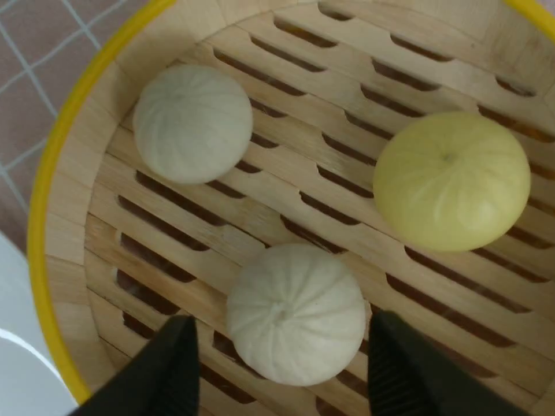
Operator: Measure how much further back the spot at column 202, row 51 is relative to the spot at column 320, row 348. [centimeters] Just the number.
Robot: 7.5
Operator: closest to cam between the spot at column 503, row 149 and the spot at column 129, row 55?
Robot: spot at column 503, row 149
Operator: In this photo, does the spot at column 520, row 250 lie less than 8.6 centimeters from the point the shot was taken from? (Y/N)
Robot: N.
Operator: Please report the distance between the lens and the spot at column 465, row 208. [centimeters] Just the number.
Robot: 18.7
